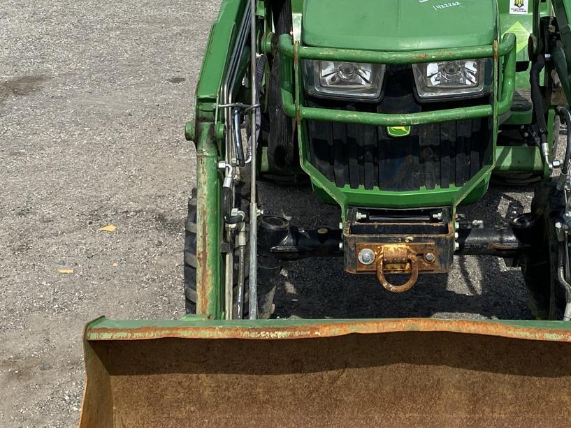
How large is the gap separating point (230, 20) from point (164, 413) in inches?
60.0

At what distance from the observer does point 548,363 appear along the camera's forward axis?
298cm

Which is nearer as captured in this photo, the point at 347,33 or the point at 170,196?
the point at 347,33

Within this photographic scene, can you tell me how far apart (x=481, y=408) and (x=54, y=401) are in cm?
171

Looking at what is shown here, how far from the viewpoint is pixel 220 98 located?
12.3 feet

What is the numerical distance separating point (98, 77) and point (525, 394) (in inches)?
246

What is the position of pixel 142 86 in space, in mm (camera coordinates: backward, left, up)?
(-8307, 1094, 991)

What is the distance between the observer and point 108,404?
3.13m

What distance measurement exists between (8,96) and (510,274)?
189 inches

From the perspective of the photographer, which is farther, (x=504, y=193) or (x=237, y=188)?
(x=504, y=193)

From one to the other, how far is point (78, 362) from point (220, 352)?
1.36 meters

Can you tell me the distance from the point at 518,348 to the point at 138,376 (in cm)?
109

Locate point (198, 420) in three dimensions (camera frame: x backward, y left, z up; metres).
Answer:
(-3.16, 0.24, -0.59)

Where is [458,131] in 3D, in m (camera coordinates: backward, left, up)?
(-3.41, -0.57, 0.27)

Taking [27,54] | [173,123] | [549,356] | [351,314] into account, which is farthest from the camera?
[27,54]

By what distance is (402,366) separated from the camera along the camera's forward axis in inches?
121

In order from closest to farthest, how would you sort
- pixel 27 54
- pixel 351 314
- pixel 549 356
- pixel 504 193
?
pixel 549 356, pixel 351 314, pixel 504 193, pixel 27 54

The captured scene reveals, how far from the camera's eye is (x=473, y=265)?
4.85 metres

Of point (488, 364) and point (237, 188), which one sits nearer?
point (488, 364)

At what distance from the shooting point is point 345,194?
3486mm

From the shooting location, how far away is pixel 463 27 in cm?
335

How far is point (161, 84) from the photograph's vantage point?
835 centimetres

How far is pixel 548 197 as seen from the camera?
150 inches
